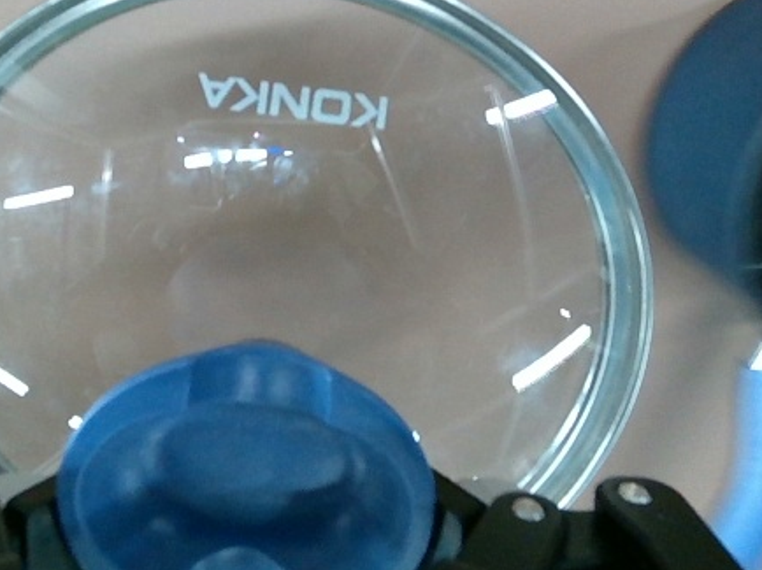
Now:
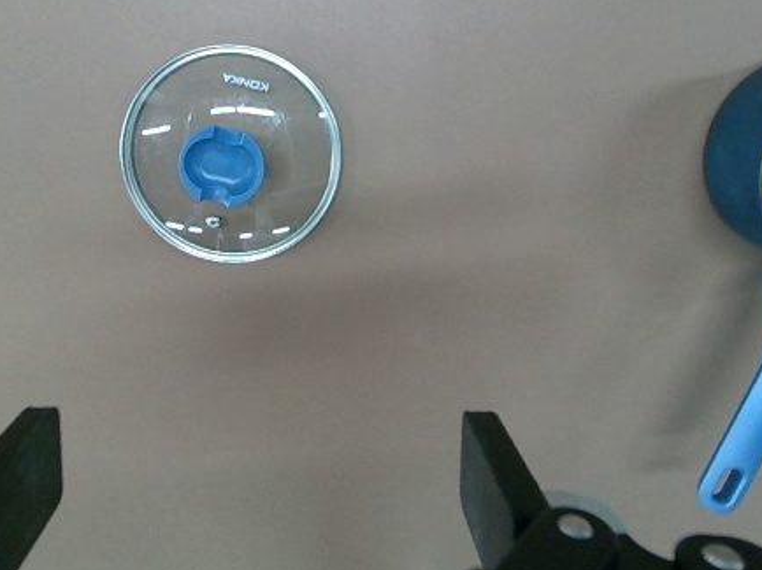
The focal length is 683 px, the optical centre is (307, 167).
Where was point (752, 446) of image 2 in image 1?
out of view
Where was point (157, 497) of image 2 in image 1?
out of view
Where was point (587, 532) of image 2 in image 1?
on the gripper
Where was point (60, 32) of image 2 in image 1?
out of view
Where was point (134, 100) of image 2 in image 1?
out of view
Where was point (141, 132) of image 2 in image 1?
out of view
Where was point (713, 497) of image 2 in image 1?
out of view
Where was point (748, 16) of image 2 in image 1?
out of view
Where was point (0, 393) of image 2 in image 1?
out of view
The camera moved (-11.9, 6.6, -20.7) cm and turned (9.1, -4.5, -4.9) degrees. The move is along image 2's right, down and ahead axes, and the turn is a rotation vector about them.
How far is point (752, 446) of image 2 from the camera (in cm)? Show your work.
In image 1: out of view, so can't triangulate
Depth by eye ≈ 45.8 cm
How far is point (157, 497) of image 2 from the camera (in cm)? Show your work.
In image 1: out of view, so can't triangulate
Depth by eye ≈ 58.3 cm
